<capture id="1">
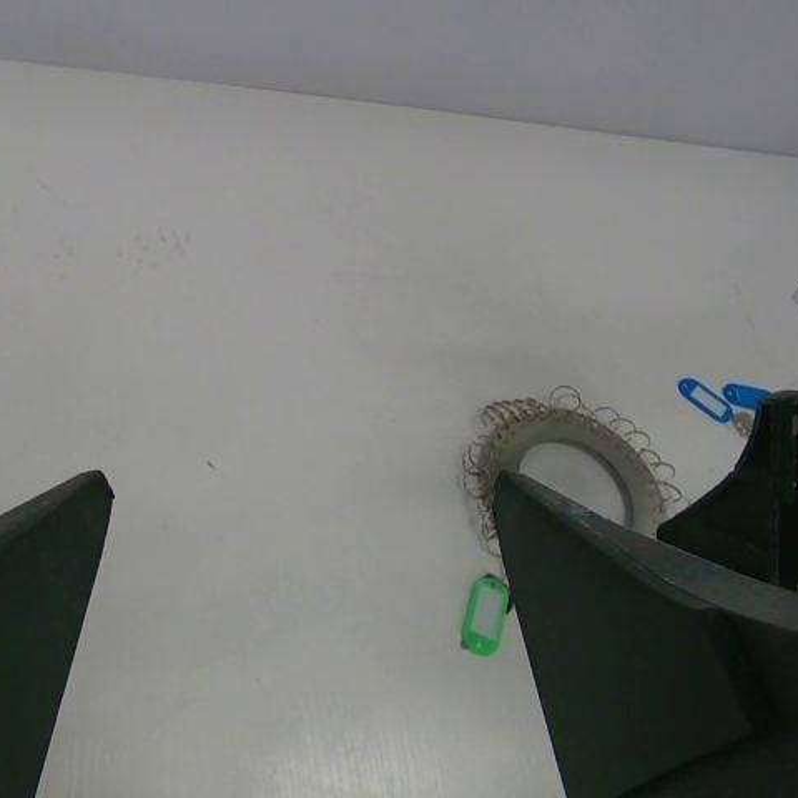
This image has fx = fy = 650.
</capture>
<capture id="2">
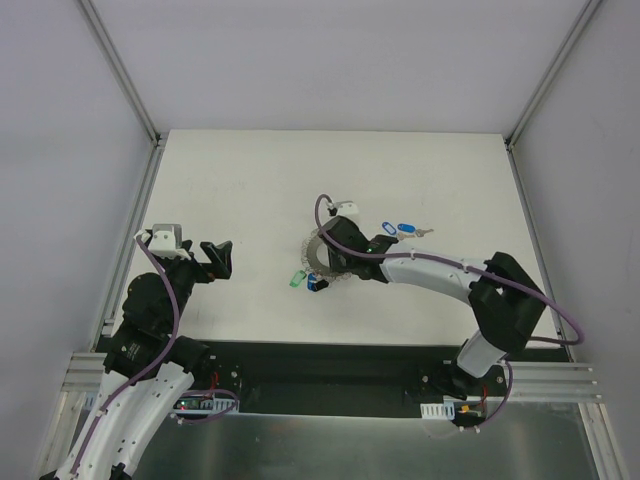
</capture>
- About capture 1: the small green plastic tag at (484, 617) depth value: 39.1 centimeters
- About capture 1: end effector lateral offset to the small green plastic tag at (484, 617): right 10.9 centimeters
